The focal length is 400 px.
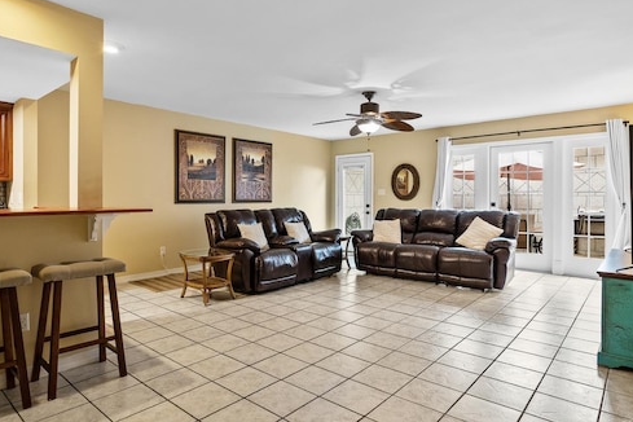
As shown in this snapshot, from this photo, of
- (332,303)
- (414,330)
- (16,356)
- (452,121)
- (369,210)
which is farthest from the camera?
(369,210)

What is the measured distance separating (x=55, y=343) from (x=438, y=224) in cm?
514

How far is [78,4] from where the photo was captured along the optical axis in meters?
2.60

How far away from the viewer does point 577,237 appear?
19.9 feet

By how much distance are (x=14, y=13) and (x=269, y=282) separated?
11.6 ft

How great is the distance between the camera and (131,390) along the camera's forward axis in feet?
7.99

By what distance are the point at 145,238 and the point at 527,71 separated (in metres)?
5.12

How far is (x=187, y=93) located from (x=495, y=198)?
505 cm

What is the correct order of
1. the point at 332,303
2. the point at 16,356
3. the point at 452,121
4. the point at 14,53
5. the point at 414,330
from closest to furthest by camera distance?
the point at 16,356
the point at 14,53
the point at 414,330
the point at 332,303
the point at 452,121

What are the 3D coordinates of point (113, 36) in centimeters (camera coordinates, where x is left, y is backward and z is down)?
(167, -316, -143)

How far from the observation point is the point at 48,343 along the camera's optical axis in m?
2.65

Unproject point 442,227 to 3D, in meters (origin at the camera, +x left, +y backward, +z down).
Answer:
(-1.88, -6.10, 0.24)

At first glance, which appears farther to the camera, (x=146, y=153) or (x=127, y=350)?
(x=146, y=153)

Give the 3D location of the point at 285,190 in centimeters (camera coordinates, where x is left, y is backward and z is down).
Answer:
(63, -784, -40)

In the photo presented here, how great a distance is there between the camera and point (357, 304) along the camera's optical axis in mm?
4407

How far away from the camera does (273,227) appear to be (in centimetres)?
587

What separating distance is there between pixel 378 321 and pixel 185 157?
387cm

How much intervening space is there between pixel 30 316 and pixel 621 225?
670 centimetres

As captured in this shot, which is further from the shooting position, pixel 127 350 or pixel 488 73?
pixel 488 73

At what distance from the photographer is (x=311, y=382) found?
256 centimetres

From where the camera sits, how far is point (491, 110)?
19.3 ft

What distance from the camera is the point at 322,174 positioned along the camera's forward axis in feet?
28.6

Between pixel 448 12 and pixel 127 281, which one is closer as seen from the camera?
pixel 448 12
